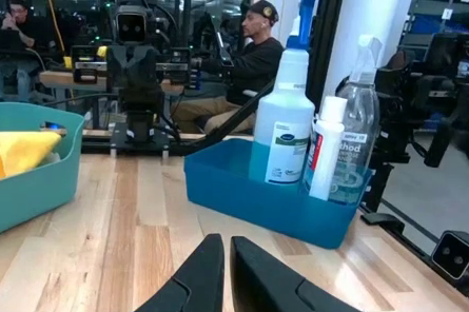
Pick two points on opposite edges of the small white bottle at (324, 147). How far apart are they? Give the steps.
True span ≈ 3.6 cm
Opposite edges: (310, 144), (339, 150)
Span in the image = sqrt((339 - 310)^2 + (150 - 144)^2) = 30 px
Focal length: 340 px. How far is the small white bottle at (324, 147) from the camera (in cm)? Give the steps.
Depth = focal length * true span / span in the image = 340 * 3.6 / 30 = 40.8 cm
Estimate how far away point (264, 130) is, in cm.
53.0
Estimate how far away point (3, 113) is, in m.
0.536
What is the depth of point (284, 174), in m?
0.526
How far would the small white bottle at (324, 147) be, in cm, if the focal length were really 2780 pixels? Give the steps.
Depth = focal length * true span / span in the image = 2780 * 3.6 / 30 = 333.6 cm
